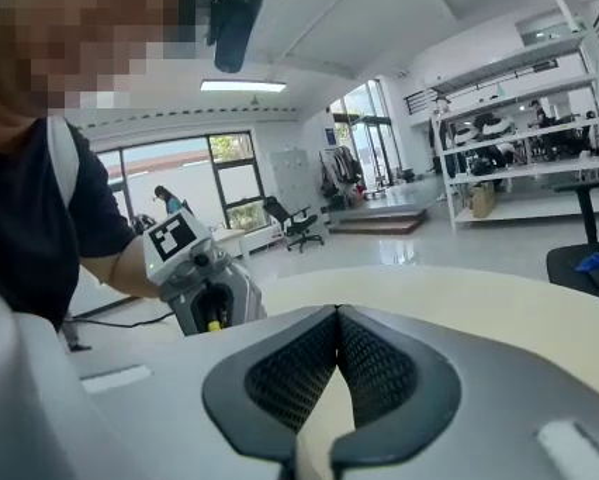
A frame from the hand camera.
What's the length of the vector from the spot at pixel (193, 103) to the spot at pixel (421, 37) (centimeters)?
379.1
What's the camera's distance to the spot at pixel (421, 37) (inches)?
70.6
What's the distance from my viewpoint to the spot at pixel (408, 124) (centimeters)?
449.3
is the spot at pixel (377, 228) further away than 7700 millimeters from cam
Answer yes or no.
No.
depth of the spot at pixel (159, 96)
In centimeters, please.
252.9
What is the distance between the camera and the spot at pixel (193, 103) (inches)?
120.9
